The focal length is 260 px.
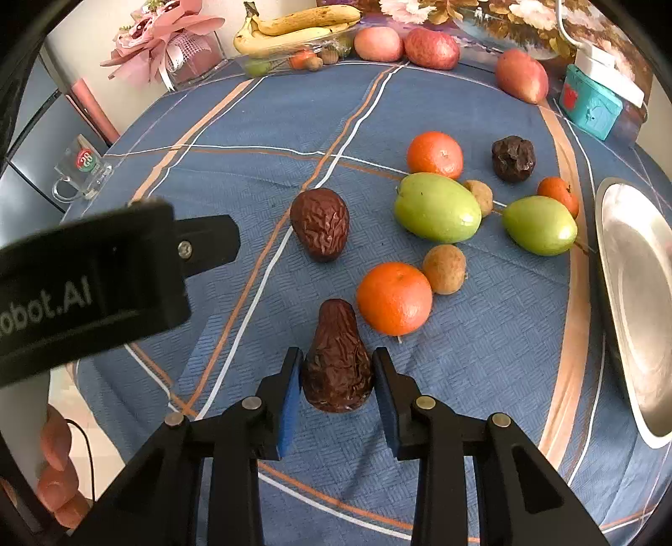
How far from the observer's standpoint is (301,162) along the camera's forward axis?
7.38 inches

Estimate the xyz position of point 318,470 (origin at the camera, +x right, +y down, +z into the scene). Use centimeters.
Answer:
(-0.8, 9.2, 10.7)

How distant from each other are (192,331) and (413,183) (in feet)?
0.524

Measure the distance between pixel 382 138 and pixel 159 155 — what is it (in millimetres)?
291

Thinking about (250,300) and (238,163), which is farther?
(238,163)

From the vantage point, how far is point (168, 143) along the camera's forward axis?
263 mm

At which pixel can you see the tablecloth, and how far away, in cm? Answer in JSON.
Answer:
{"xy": [483, 349], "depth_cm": 11.7}

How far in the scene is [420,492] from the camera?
46 millimetres

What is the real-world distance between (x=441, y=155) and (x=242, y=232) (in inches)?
5.61

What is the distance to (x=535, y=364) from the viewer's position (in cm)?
10.7

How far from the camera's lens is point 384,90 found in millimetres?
215

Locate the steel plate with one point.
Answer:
(643, 294)

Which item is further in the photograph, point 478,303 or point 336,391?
point 478,303

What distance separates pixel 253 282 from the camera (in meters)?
0.154

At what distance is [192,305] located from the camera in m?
0.155

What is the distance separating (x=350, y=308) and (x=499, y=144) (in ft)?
0.536

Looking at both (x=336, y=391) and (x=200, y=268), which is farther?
(x=336, y=391)

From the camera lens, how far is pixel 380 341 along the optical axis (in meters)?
0.128

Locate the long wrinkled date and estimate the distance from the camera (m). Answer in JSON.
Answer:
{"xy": [338, 370], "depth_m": 0.099}

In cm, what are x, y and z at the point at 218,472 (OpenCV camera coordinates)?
(-2.9, 4.5, 4.7)
